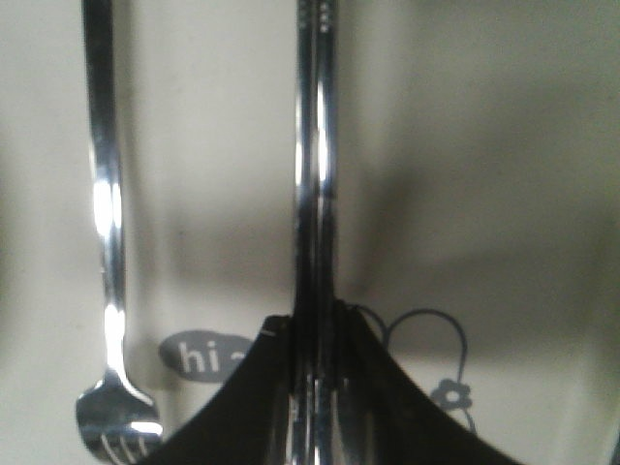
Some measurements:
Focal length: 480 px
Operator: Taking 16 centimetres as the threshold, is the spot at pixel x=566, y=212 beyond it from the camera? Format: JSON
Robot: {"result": false}
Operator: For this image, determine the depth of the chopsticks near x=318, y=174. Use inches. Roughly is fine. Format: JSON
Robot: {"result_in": 5}
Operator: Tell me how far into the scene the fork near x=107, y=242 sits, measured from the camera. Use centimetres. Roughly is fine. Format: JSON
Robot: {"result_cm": 13}
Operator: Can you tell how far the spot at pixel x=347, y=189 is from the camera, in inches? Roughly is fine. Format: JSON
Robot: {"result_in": 5}
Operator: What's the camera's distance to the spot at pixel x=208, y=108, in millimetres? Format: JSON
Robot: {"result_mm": 120}
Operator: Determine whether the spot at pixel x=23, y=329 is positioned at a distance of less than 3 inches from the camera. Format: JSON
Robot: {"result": false}
